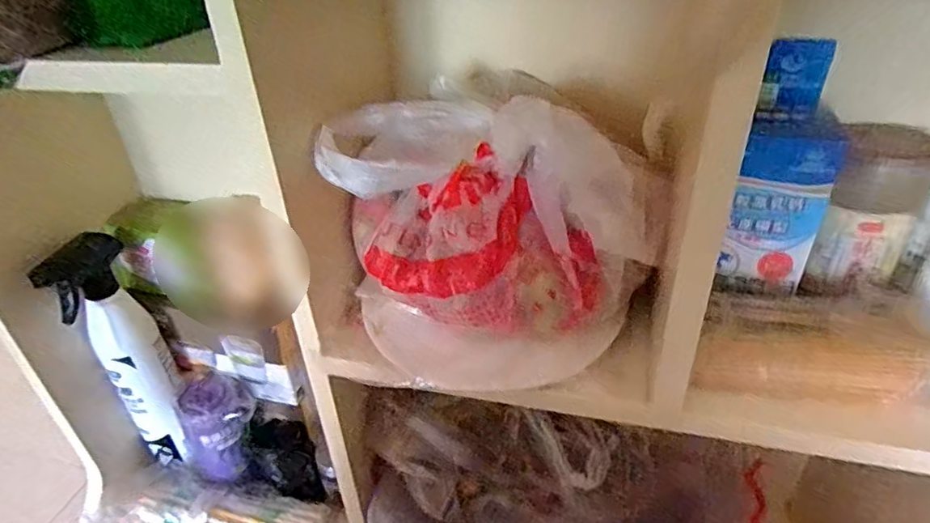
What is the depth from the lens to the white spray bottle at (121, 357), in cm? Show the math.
Edge pixels: (43, 258), (186, 458)
True size across the view ≈ 25.1 cm
Apparent size = √((186 − 43)² + (458 − 258)²) = 246 px
Focal length ≈ 570 px
Depth = focal length × true size ÷ apparent size = 570 × 25.1 ÷ 246 = 58.2 cm
